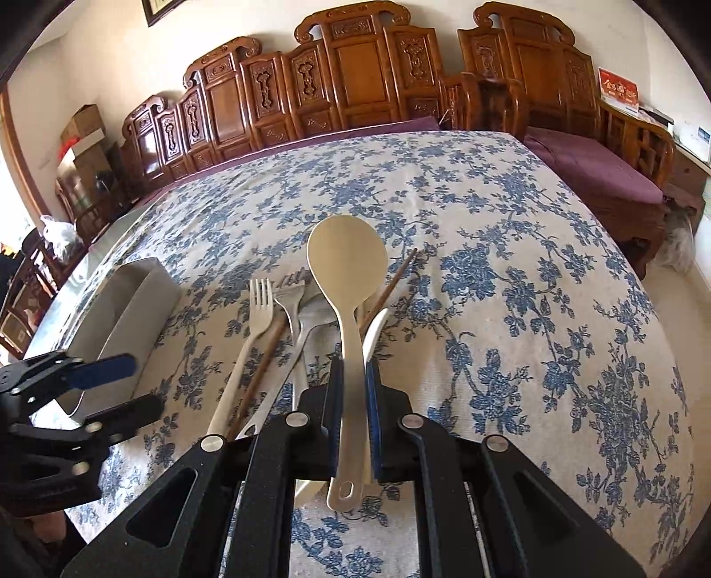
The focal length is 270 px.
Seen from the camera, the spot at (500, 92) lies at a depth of 51.8 cm.
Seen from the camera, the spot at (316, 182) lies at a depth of 40.0 cm.
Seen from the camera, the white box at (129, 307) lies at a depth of 20.3 cm.
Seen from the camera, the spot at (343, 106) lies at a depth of 98.7 cm.
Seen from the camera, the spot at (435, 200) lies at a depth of 30.0 cm.
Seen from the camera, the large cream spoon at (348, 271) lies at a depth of 16.5 cm.
